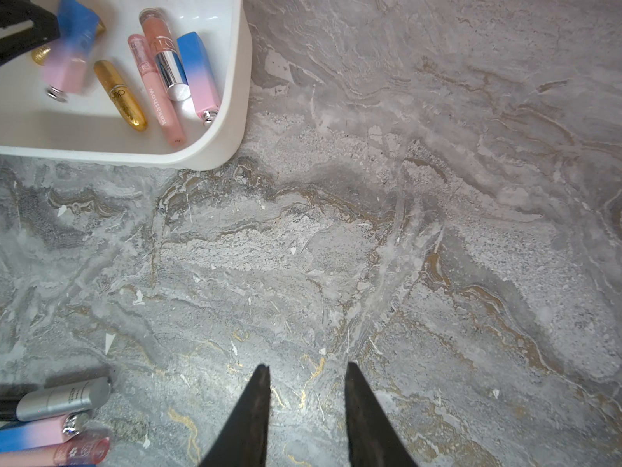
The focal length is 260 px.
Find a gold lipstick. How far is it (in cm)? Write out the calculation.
Pixel: (112, 83)
Edge pixels: (98, 60), (144, 130)
Size in pixels = sqrt((144 - 98)**2 + (130 - 60)**2) = 84 px
Physical size ~ 7.5 cm
Distance from the camera = focal length * physical size / size in pixels = 260 * 7.5 / 84 = 23.2 cm
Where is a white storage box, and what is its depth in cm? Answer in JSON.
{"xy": [40, 125], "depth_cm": 27.3}
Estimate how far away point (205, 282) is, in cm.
24.6
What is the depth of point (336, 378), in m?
0.229
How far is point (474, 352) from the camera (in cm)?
21.9
